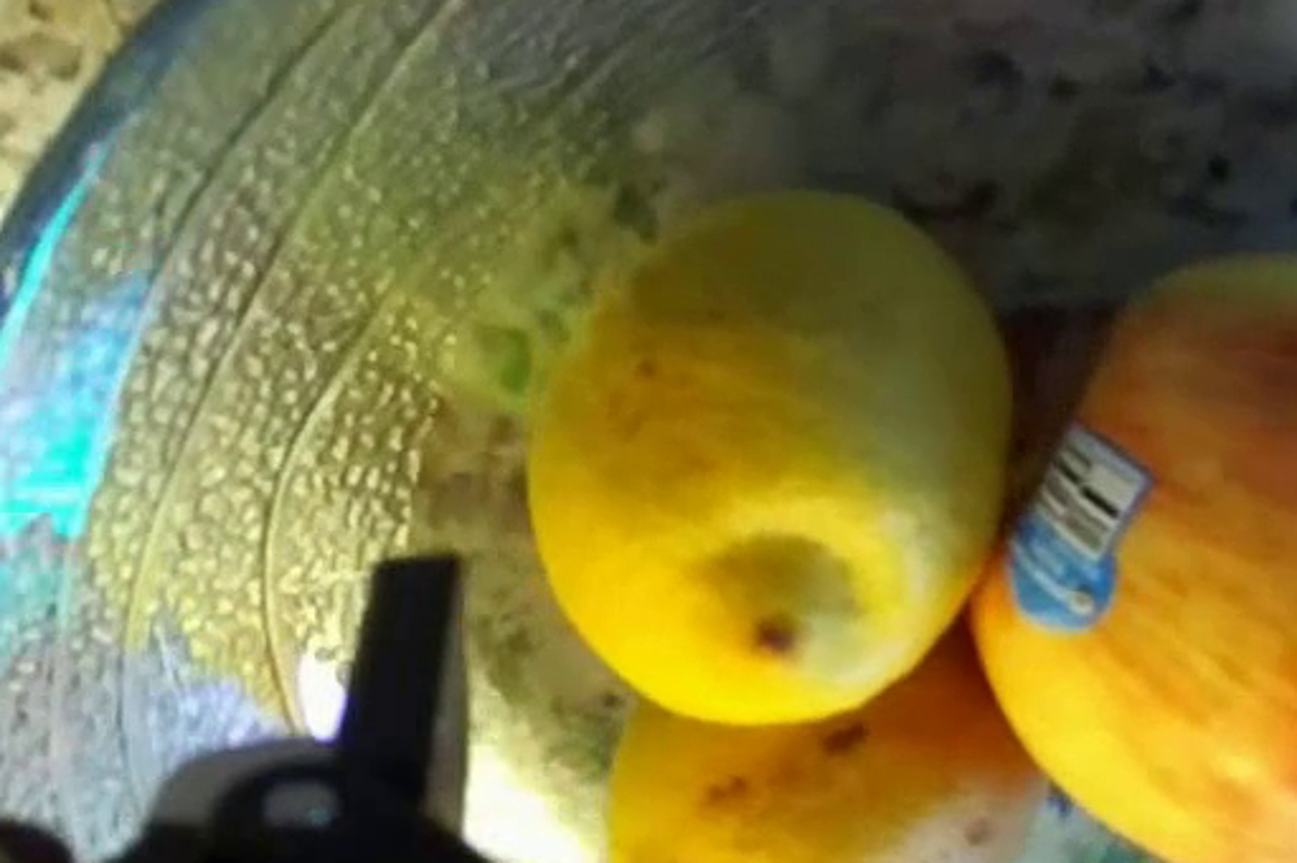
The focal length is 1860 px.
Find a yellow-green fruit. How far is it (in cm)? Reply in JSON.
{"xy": [772, 425], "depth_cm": 21.1}
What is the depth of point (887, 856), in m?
0.251
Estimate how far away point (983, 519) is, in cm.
22.8
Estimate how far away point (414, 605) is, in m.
0.146
